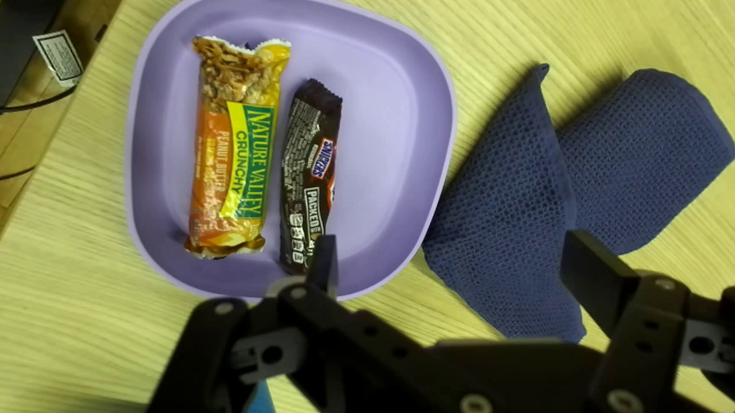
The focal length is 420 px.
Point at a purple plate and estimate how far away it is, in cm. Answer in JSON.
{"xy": [356, 50], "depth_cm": 25.3}
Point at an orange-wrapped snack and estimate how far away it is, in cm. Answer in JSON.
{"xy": [241, 70], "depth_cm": 22.3}
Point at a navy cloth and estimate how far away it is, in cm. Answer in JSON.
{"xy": [606, 176], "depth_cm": 30.8}
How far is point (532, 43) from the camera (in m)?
0.288
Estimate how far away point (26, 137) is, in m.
0.828
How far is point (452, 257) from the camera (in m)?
0.303
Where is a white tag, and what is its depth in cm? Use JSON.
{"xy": [54, 46], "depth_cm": 74.2}
